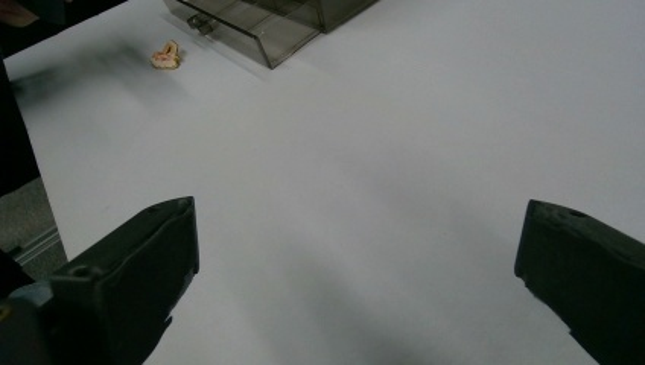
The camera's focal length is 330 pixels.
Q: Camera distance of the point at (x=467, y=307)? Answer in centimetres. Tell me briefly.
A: The point at (x=467, y=307) lies at roughly 13.7 centimetres from the camera.
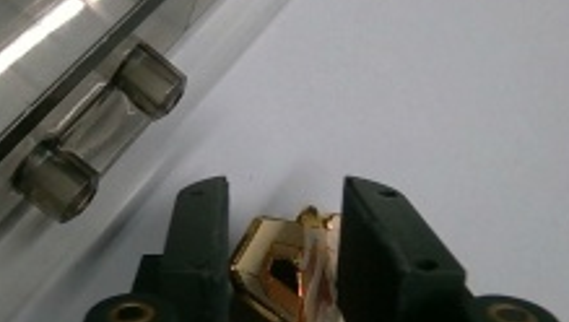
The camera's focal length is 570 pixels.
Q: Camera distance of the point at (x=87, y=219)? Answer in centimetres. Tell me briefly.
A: The point at (x=87, y=219) lies at roughly 10.8 centimetres from the camera.
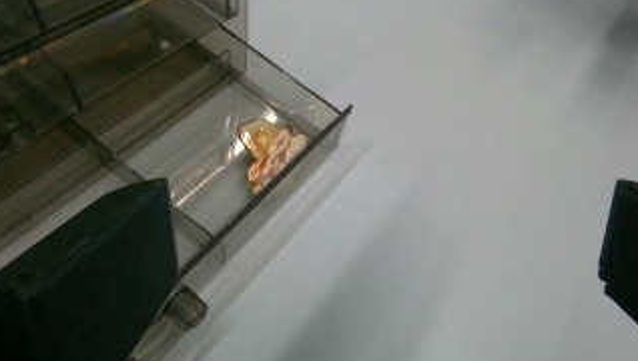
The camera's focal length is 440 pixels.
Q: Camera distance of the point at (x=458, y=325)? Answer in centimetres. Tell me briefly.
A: The point at (x=458, y=325) lies at roughly 17.5 centimetres from the camera.
